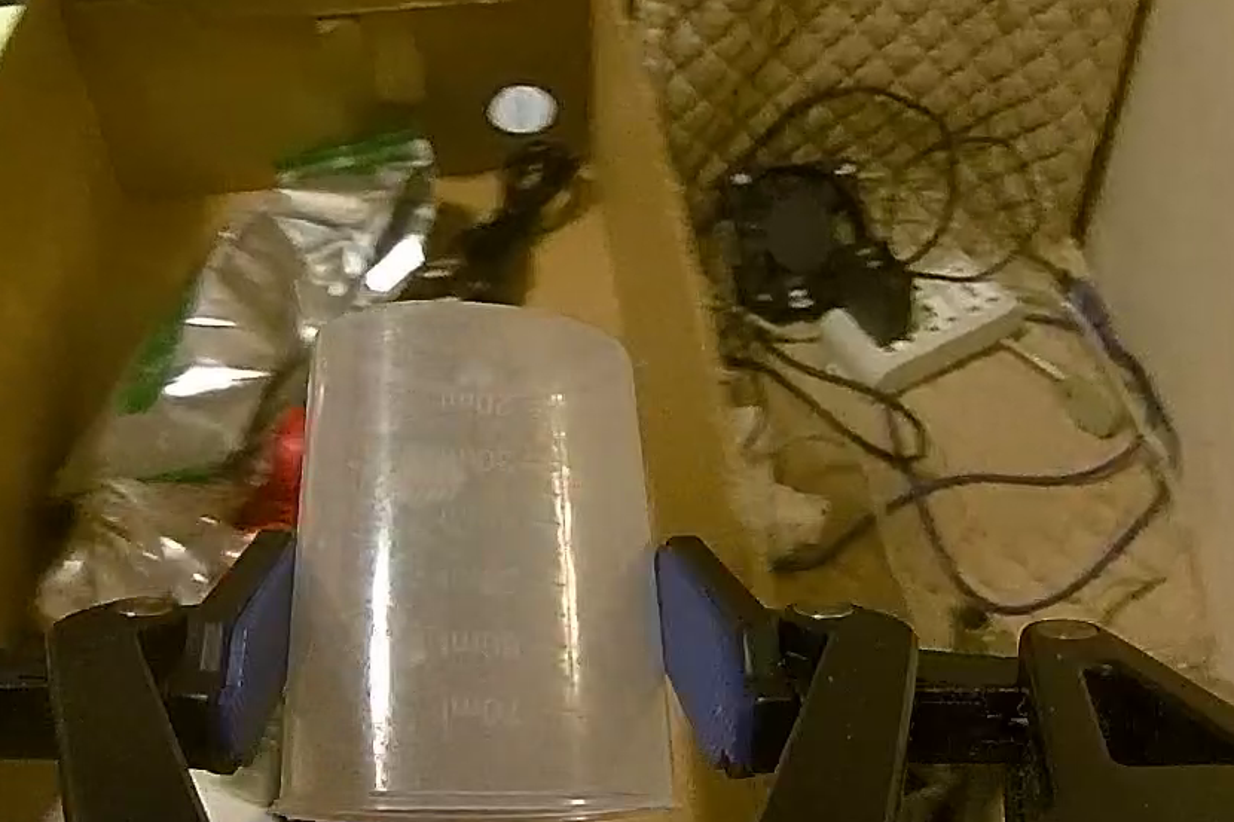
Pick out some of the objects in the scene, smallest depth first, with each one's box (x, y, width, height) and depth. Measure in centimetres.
1. red object: [235, 406, 71, 126], 32.1 cm
2. white power strip: [818, 278, 209, 116], 77.9 cm
3. black power adapter: [718, 164, 196, 182], 80.3 cm

